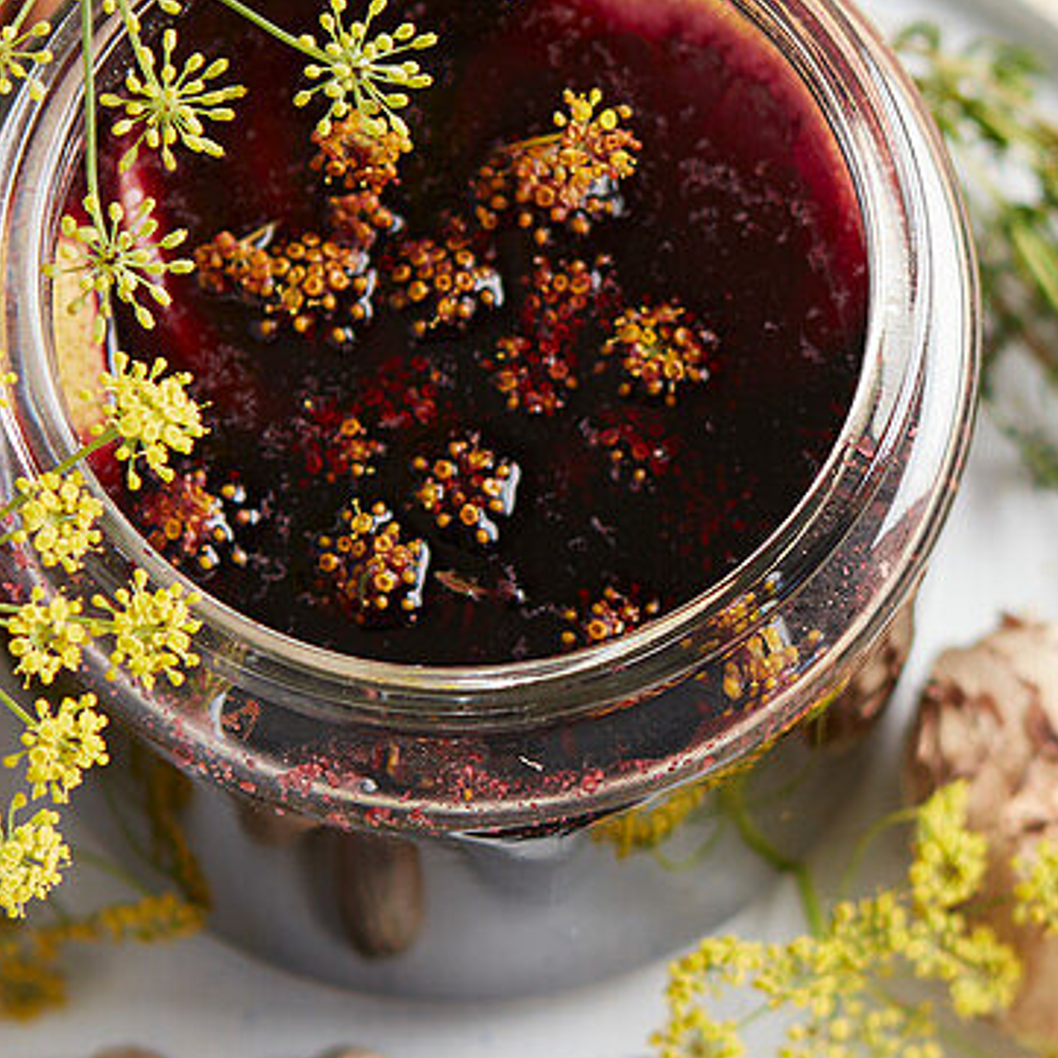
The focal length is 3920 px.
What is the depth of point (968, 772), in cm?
53.4
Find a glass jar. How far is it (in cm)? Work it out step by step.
Position in the image: (567, 713)
Edges: (265, 953), (874, 36)
Size in the image = √((874 - 265)² + (953 - 36)²) = 1101 px
Physical size ≈ 13.1 cm
Depth = focal length · physical size / size in the image = 3920 · 13.1 / 1101 = 46.6 cm
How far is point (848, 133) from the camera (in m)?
0.473
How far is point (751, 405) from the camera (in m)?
0.465
